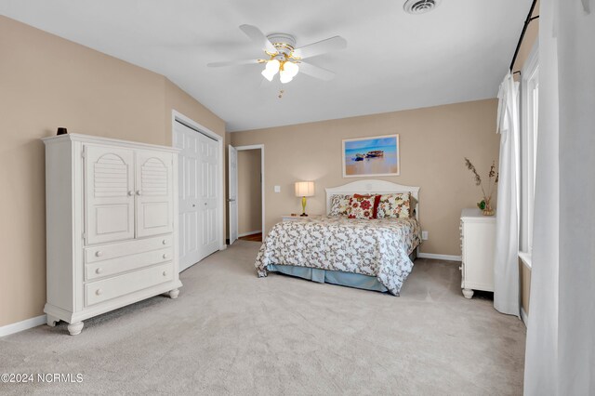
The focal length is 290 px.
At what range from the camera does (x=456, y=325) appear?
2.26m

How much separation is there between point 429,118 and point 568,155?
159 inches

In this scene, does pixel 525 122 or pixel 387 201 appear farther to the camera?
pixel 387 201

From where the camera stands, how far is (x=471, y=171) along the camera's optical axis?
13.8 feet

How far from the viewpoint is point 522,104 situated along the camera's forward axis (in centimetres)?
246

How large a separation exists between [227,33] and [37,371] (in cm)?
274

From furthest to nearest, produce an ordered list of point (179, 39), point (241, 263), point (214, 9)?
1. point (241, 263)
2. point (179, 39)
3. point (214, 9)

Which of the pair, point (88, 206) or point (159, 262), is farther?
point (159, 262)

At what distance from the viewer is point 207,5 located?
2.12 metres

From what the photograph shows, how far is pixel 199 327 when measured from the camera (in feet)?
7.45

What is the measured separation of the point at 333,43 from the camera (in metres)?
2.25

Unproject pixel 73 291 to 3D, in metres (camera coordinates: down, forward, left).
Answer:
(0.71, 2.20, 1.70)

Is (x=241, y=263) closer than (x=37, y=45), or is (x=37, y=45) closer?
(x=37, y=45)

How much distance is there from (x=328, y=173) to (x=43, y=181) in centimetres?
392

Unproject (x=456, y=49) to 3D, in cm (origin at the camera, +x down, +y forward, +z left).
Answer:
(-142, 277, -152)

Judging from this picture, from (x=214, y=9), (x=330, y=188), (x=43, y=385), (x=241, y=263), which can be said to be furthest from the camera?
(x=330, y=188)

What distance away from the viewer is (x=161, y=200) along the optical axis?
282 centimetres

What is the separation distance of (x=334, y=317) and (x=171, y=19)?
2.76m

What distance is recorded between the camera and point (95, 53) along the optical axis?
2768 mm

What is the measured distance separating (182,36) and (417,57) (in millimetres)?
2251

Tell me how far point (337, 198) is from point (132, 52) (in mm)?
3413

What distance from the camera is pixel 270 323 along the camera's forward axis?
7.73ft

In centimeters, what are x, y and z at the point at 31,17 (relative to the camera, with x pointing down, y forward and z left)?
(-139, 223, 205)
